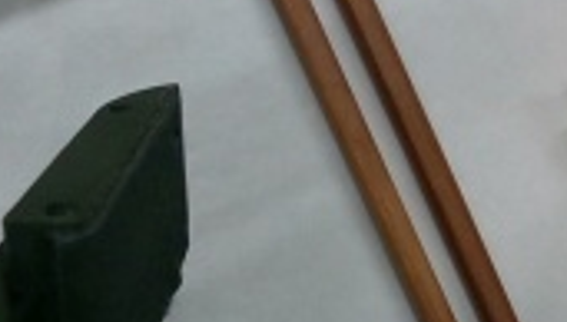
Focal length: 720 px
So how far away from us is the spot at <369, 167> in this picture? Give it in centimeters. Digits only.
14.9
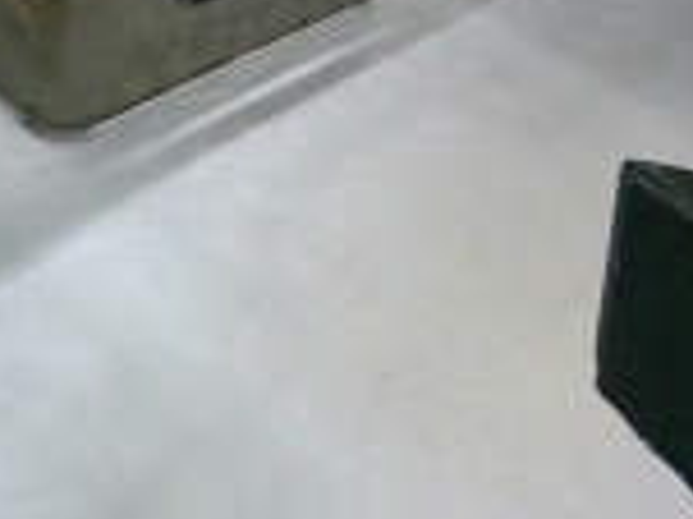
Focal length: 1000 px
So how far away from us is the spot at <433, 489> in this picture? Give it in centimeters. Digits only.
21.1
